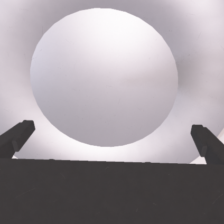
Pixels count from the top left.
**I want to know how far the spot at pixel column 113, row 126 is from the camera. (Unit: centimeters) Number only.**
19.9

**Which is further into the scene, the spot at pixel column 181, row 160 or the spot at pixel column 162, row 52?**
spot at pixel column 181, row 160

**What distance separates the plate @ column 106, row 57 from the camera (centimeters)? Number only.**
16.6

**From where this photo was taken, how far away is the spot at pixel column 192, row 13 (centimeters)? Number only.**
13.9

